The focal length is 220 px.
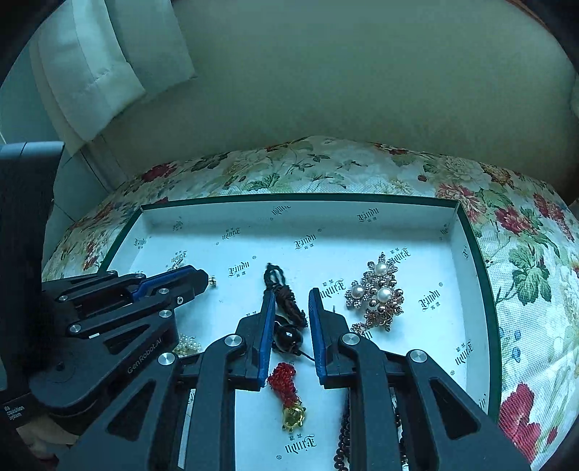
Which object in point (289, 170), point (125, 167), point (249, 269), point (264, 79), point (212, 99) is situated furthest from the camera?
point (125, 167)

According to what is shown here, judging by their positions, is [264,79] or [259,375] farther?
[264,79]

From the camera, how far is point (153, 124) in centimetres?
38.7

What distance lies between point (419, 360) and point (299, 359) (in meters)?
0.083

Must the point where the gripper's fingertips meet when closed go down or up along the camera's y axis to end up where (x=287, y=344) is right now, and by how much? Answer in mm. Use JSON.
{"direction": "down", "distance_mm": 25}

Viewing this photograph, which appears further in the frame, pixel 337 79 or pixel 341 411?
pixel 337 79

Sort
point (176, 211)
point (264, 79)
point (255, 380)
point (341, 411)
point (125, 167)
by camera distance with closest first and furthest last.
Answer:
point (255, 380) < point (341, 411) < point (176, 211) < point (264, 79) < point (125, 167)

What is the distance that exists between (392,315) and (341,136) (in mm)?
329

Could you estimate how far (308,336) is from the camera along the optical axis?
0.135m

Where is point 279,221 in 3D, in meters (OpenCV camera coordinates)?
(-0.010, -0.018, 0.193)

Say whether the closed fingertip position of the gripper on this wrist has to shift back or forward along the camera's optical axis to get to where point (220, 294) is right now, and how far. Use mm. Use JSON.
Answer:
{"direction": "forward", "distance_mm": 38}

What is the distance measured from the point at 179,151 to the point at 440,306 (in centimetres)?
53.1

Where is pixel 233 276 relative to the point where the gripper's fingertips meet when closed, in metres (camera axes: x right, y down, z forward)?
(-0.049, -0.009, 0.046)

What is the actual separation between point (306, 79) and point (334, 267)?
0.308 m

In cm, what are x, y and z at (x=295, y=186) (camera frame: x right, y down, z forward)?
(0.4, -6.2, 23.8)

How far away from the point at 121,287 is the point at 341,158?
26.7 centimetres

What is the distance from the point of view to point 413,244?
161 mm

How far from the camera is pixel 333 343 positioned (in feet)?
0.257

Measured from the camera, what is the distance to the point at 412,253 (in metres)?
0.157

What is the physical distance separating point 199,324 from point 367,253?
14.1 cm

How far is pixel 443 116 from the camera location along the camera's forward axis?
0.879 feet

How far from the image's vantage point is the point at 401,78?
0.806 feet

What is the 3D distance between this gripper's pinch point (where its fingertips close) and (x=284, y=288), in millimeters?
21

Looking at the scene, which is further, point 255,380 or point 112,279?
point 112,279

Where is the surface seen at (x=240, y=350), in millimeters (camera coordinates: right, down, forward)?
(-19, 40, 75)

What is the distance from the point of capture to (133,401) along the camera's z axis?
0.137ft

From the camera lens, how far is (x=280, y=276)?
0.164 meters
